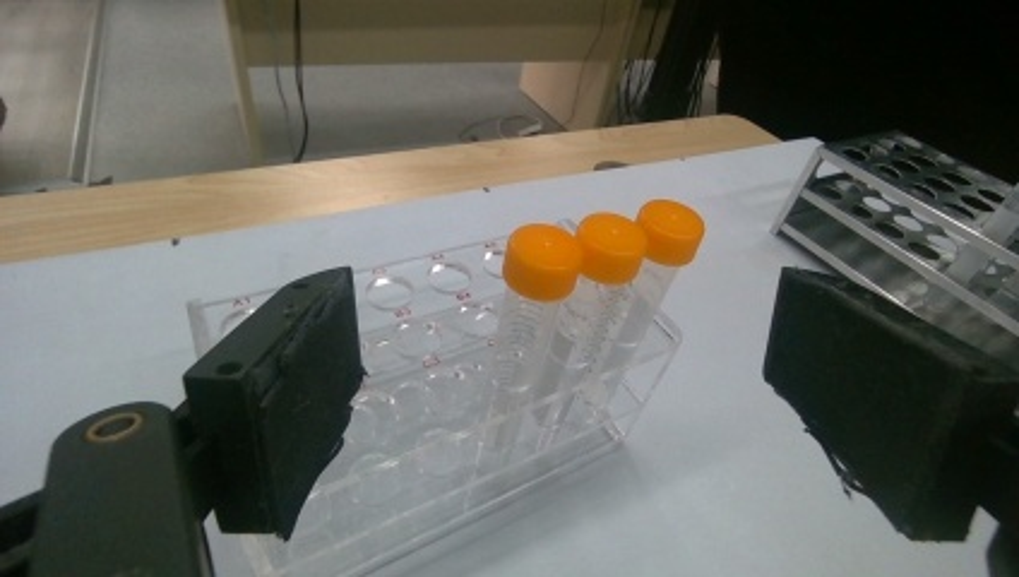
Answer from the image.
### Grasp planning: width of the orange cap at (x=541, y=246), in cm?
2.0

